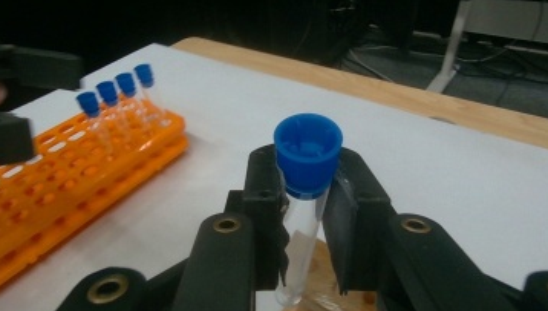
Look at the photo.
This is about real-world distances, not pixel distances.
Operator: How far is point (323,19) to point (49,20)?
Robot: About 113 centimetres.
Operator: How far from the camera would you say point (58,29) is?
Robot: About 111 centimetres.
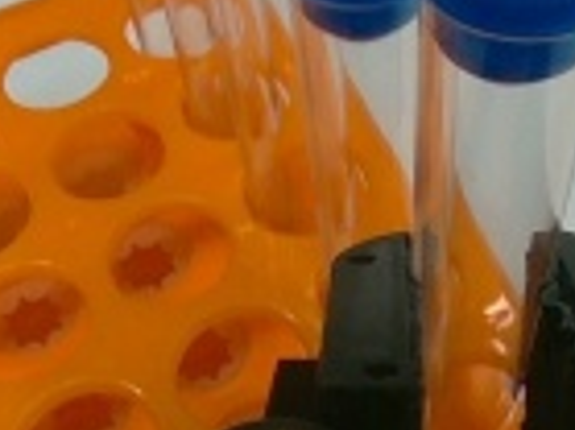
Operator: How far is point (382,101) to point (461,316)?
Robot: About 2 centimetres.
Operator: How far from the camera would you say point (237,188) is?
Robot: About 14 centimetres.
